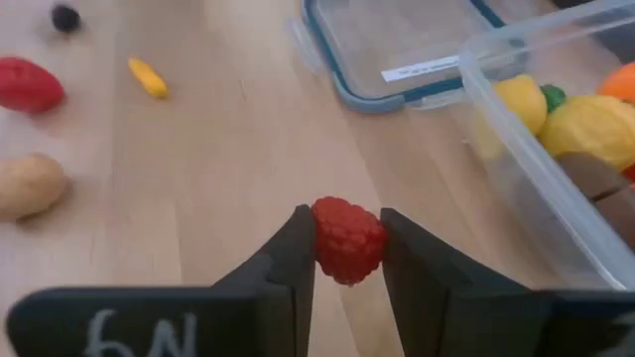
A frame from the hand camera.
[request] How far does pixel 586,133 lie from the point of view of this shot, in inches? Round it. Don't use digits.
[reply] eight inches
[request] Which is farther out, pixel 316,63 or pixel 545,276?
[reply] pixel 316,63
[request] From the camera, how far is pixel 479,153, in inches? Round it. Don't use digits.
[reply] nine inches
